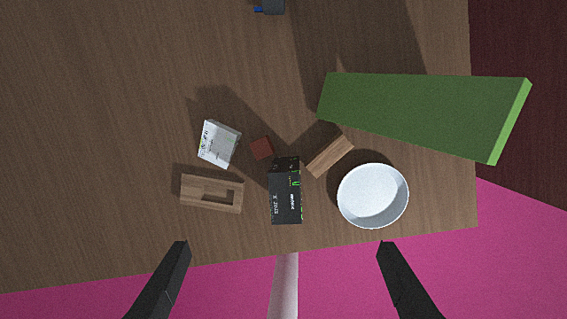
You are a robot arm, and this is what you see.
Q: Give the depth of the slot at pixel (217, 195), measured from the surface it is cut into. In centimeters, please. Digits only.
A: 1.3
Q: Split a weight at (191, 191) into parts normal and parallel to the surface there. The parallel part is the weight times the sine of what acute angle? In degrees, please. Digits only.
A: 0
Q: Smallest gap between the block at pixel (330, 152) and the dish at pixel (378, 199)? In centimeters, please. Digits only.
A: 3.0
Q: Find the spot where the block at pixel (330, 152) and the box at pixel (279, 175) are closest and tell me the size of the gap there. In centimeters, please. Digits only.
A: 0.7
